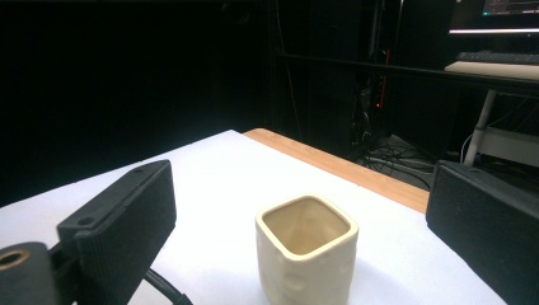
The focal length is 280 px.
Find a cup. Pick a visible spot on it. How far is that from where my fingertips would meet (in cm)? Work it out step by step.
Where the fingertips would meet: pixel (291, 168), depth ≈ 11.2 cm
Cup: pixel (308, 231), depth ≈ 31.7 cm
Forward = object depth - fingertip depth = 31.7 - 11.2 = 20.5 cm
Right of the fingertips ≈ 3.6 cm
Down from the fingertips ≈ 8.5 cm
Straight-line distance = √(forward² + right² + down²) = √(20.5² + 3.6² + 8.5²) = 22.5 cm
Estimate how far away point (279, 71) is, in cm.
159.1
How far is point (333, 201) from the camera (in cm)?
47.1
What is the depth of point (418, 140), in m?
1.870
